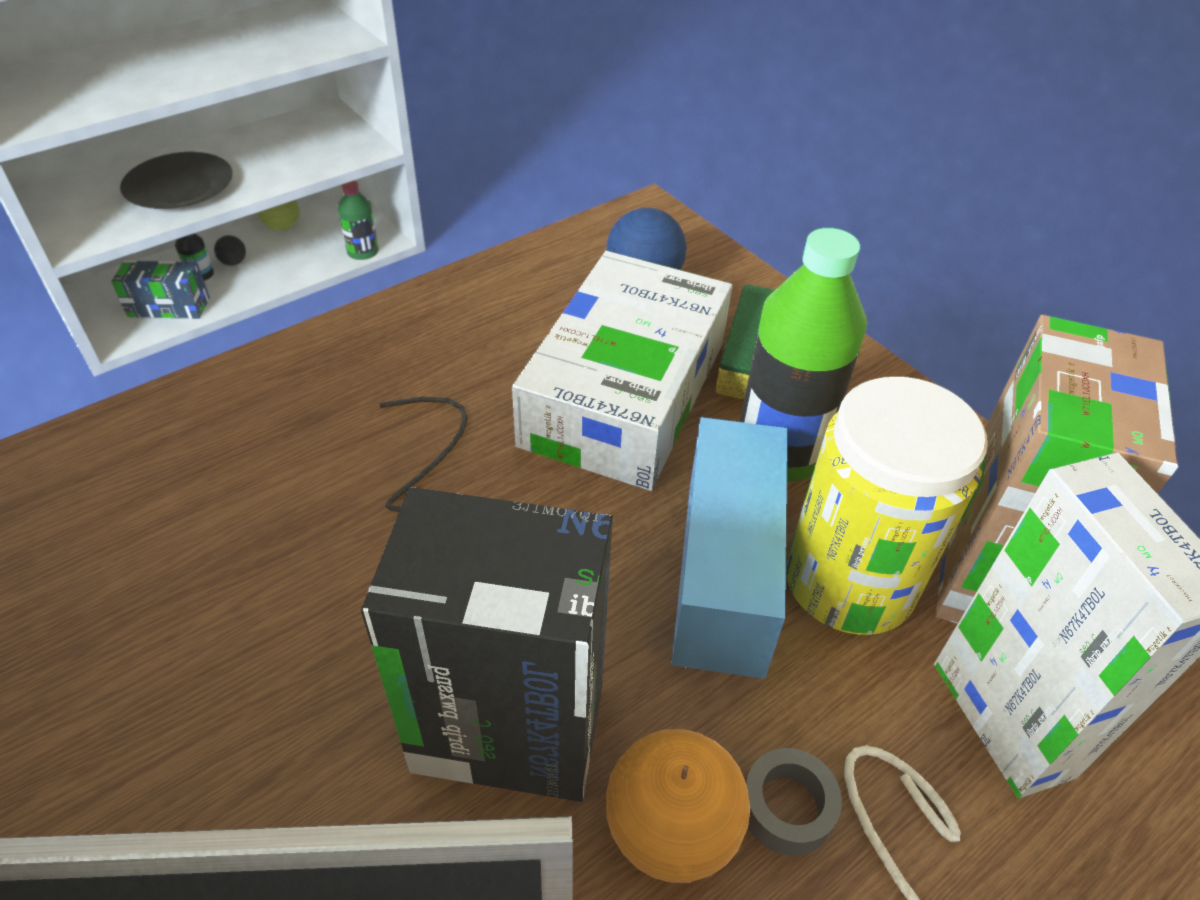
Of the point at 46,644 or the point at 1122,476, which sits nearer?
the point at 1122,476

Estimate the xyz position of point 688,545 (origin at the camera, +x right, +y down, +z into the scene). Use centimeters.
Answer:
(5.0, 5.4, 51.4)

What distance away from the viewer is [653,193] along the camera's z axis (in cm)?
87.7

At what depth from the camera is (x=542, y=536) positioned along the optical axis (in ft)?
1.301

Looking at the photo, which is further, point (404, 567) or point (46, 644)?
point (46, 644)

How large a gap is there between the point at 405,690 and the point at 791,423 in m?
0.304

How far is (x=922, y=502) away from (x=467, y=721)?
24.8 cm

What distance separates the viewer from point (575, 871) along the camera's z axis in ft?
1.498

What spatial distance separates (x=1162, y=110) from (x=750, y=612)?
8.076ft

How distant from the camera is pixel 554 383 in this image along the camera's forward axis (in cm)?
60.7

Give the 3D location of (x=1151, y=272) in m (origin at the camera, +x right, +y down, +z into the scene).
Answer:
(1.114, -0.358, 1.844)

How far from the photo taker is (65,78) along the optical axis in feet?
4.605

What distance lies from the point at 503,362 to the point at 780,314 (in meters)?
0.243

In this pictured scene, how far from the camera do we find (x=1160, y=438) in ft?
1.441

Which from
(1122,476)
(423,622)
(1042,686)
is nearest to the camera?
(423,622)

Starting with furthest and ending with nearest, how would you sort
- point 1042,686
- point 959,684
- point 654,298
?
point 654,298
point 959,684
point 1042,686

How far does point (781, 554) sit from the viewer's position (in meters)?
0.512

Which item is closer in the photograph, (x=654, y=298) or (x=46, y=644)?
(x=46, y=644)

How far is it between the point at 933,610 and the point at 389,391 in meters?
0.409

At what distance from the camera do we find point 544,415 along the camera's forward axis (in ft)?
2.009

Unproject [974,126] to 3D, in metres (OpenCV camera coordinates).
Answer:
(0.915, -0.791, 2.232)

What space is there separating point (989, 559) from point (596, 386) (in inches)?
10.28

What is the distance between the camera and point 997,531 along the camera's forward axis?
49.5cm
